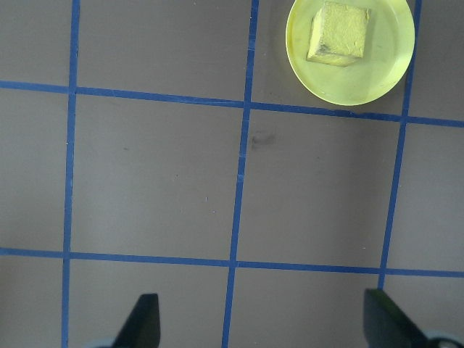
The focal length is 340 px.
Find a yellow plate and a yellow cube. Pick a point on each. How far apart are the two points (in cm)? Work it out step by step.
Yellow plate: pixel (357, 83), depth ≈ 48.5 cm
Yellow cube: pixel (338, 25), depth ≈ 41.4 cm
Gap in the image plane ≈ 7.1 cm
Depth gap = 48.5 - 41.4 = 7.1 cm
Total distance = √(gap in the image plane² + depth gap²) = √(7.1² + 7.1²) = 10.0 cm
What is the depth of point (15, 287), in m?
0.489
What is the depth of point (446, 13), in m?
0.484
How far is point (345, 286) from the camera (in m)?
0.526
